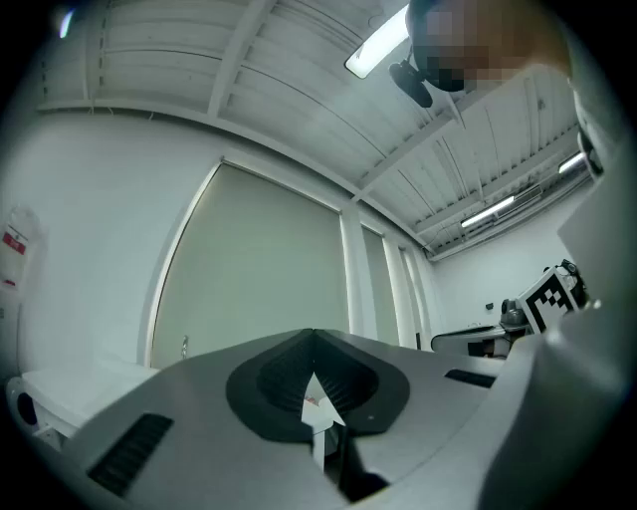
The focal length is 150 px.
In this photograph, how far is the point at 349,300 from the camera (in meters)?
1.481

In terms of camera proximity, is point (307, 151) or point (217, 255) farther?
point (307, 151)

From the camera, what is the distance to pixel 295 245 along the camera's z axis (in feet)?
4.496

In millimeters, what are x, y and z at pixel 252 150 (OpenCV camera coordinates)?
(-662, -1055, 1279)

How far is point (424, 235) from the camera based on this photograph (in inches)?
115.96

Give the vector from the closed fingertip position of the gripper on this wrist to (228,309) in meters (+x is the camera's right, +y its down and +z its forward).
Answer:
(-0.581, 0.301, 0.743)

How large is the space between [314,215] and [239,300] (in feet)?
3.887

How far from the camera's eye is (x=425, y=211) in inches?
93.81

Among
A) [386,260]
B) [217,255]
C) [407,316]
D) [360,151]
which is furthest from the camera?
[386,260]

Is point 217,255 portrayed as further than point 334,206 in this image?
No

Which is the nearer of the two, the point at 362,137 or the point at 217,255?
the point at 217,255

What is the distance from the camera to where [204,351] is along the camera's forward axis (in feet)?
2.181

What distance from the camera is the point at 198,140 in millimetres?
954

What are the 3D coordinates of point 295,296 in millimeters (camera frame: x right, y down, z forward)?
(-179, 338, 1173)

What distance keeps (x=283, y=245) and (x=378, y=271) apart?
4.646 ft

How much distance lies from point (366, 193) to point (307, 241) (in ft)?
3.564

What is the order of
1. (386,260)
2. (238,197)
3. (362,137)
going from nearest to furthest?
(238,197) < (362,137) < (386,260)

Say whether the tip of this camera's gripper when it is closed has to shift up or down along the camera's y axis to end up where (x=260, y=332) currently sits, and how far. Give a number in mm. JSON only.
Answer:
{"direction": "down", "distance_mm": 472}

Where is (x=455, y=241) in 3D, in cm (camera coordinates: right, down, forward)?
(355.3, -33.1, 305.2)

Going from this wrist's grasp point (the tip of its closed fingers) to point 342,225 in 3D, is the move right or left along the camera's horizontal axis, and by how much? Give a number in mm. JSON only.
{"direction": "right", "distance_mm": 324}

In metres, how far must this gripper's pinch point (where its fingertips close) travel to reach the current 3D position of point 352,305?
1.439

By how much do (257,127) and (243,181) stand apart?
1.995 feet

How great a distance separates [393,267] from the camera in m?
2.208

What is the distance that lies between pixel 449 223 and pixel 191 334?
13.702 feet

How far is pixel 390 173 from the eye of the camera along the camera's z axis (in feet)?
5.161

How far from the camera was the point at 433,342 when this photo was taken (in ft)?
0.523

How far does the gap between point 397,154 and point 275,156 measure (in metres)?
1.398
